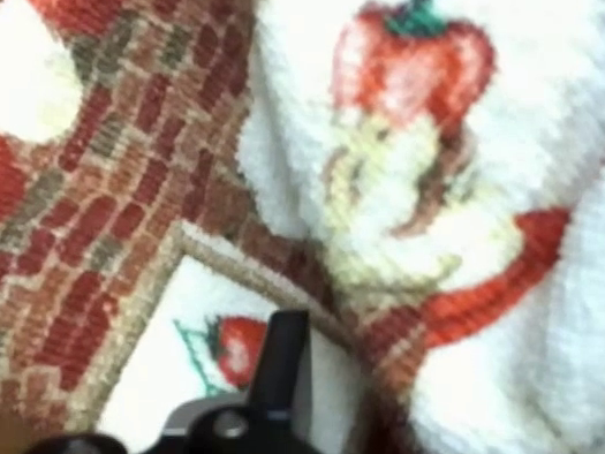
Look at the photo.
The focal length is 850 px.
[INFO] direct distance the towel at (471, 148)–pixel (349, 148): 1.8 cm
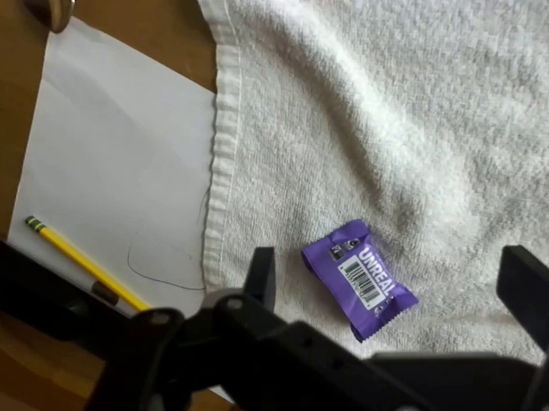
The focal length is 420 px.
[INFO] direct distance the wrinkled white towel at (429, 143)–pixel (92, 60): 22.7 cm
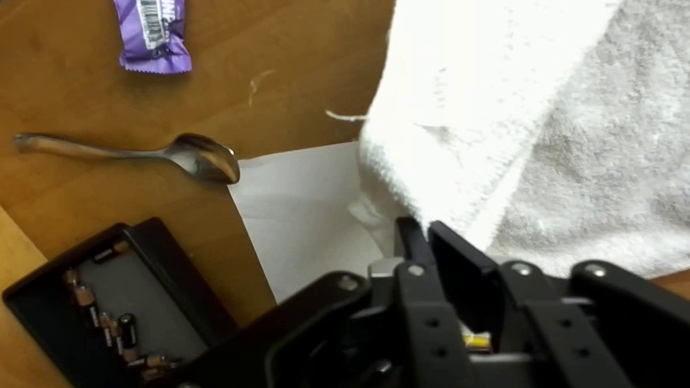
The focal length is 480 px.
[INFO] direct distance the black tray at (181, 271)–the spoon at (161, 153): 10.2 cm
